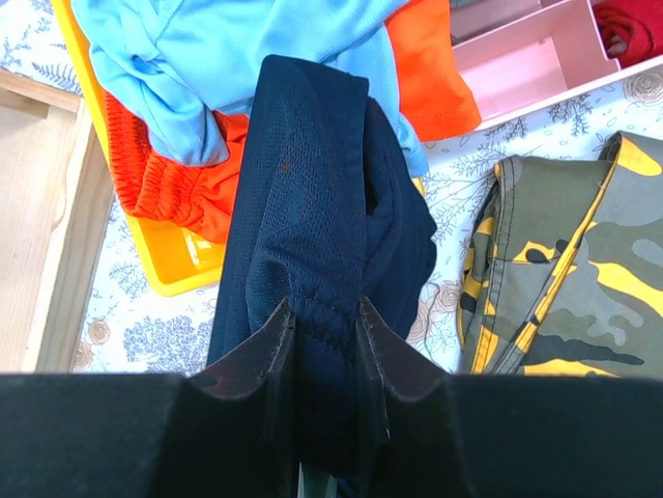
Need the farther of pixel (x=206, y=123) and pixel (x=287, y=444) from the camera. pixel (x=206, y=123)
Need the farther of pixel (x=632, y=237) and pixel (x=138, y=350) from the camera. pixel (x=138, y=350)
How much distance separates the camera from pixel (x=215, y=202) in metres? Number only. 0.367
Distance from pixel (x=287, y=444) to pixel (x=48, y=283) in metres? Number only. 0.385
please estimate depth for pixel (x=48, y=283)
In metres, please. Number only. 0.386
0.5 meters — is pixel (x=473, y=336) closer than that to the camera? Yes
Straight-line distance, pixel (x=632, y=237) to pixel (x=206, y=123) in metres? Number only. 0.343
